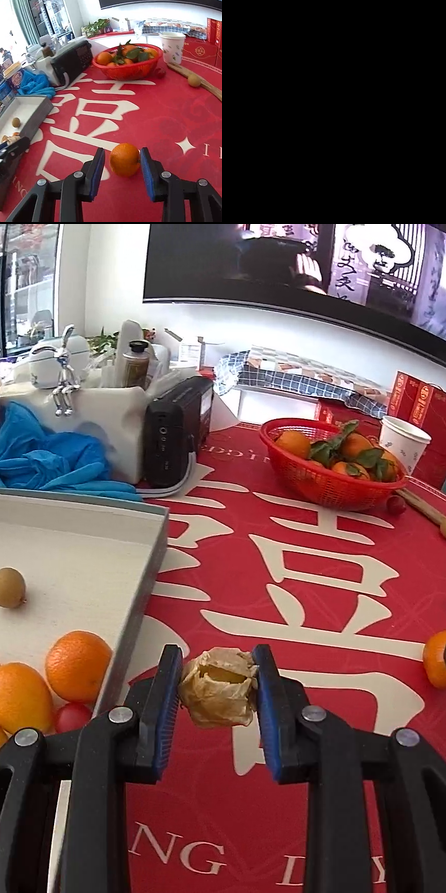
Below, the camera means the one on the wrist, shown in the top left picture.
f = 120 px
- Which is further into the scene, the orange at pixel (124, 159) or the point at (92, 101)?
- The point at (92, 101).
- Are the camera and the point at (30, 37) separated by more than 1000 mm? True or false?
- True.
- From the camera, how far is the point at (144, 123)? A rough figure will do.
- 182 mm.
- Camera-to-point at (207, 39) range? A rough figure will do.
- 911 mm.
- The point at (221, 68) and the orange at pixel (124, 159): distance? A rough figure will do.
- 1430 mm.
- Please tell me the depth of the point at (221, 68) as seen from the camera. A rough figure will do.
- 852 mm.
